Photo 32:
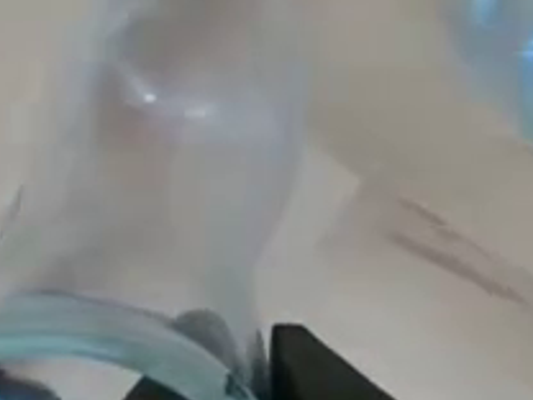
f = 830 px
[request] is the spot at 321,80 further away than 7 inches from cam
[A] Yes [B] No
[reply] A
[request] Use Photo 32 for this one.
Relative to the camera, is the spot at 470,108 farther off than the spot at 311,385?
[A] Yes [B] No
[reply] A
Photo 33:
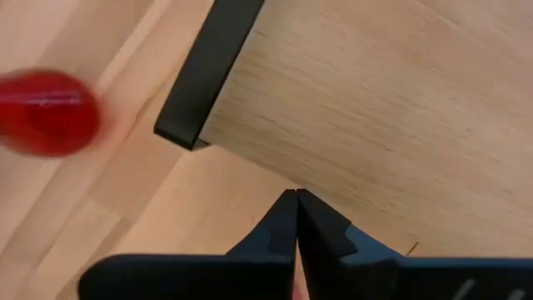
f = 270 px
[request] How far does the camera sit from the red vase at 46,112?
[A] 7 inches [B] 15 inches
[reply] A
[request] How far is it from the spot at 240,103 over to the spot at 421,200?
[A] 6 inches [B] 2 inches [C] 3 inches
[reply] C
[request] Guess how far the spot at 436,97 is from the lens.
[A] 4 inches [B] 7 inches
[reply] A
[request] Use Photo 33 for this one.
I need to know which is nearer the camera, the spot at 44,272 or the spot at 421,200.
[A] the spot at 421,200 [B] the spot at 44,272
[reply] A
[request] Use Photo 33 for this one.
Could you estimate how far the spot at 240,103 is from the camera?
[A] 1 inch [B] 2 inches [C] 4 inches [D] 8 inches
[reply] C
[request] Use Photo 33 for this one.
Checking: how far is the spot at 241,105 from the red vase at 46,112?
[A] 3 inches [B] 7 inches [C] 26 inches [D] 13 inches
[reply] B
